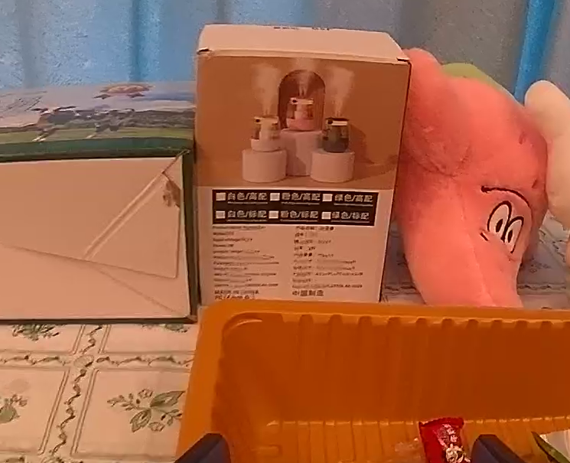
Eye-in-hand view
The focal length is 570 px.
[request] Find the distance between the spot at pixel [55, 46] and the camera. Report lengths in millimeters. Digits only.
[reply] 665
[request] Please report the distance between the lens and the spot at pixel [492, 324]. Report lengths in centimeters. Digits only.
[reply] 29.5
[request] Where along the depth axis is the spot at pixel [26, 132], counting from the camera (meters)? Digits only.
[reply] 0.373
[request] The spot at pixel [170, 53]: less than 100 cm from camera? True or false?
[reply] True
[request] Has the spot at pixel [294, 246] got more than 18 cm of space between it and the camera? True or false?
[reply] True
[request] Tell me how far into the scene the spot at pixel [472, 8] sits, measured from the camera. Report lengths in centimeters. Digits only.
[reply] 51.4
